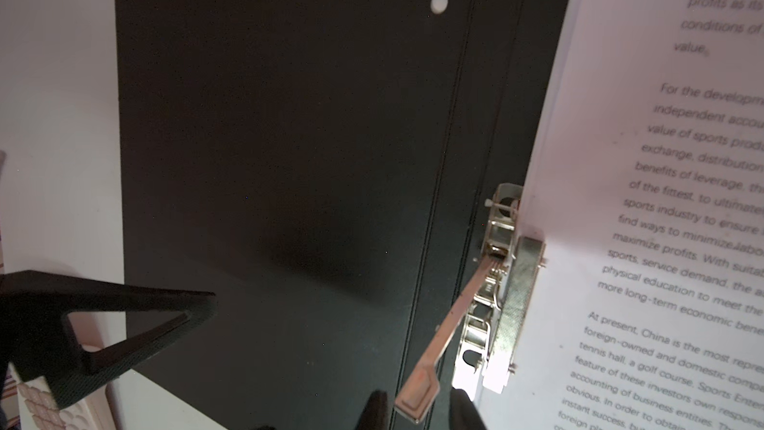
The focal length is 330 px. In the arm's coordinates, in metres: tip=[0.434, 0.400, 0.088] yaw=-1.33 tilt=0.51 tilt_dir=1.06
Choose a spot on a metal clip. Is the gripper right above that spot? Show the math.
Metal clip: at (512, 296)
Where the gripper would land: (420, 394)
Error right in the image: about 0.022 m
Error up in the image: about 0.012 m
Image right, in the arm's axes = (cos(yaw), sin(yaw)) = (cos(-1.33), sin(-1.33)) = (0.238, -0.971)
Image up, in the arm's axes = (-sin(yaw), cos(yaw)) = (0.971, 0.238)
Move = error right * image right + error up * image up = 0.022 * (0.238, -0.971) + 0.012 * (0.971, 0.238) = (0.017, -0.019) m
Goal = tip + move = (0.434, 0.400) + (0.017, -0.019) = (0.451, 0.381) m
Length of the move = sqrt(0.017^2 + (-0.019)^2) = 0.025 m
Lined up (within 0.02 m)? 0.025 >= 0.02, so no
